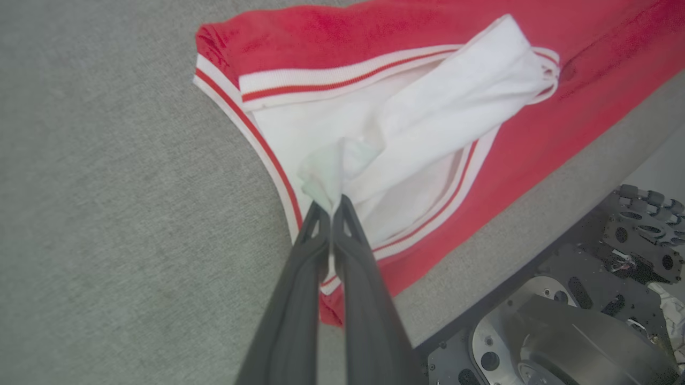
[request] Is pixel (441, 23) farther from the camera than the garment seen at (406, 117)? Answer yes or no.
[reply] yes
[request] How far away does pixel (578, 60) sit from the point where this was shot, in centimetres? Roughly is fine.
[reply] 18 centimetres
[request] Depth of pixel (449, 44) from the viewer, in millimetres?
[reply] 162 millimetres
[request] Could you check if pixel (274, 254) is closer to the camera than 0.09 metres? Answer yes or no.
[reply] no
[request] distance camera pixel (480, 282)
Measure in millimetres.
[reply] 182 millimetres
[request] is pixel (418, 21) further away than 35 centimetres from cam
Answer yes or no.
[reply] no
